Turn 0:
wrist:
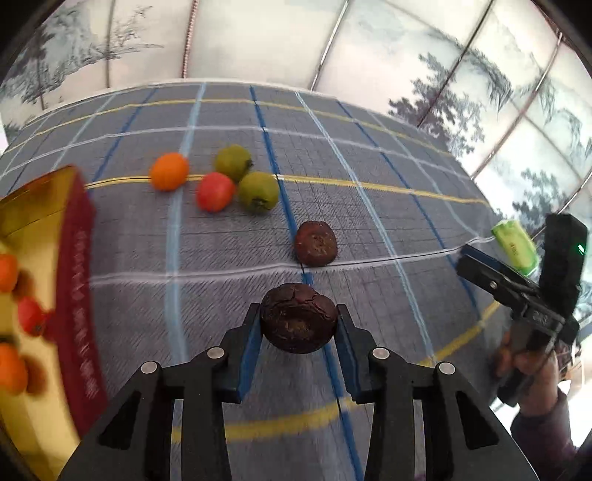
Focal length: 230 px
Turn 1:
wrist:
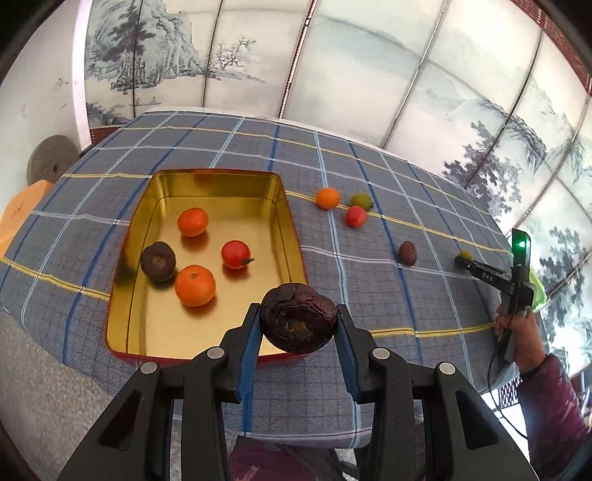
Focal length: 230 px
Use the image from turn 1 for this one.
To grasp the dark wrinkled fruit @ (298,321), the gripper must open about 0.035 m.
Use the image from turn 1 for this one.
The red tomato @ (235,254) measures 0.032 m across.
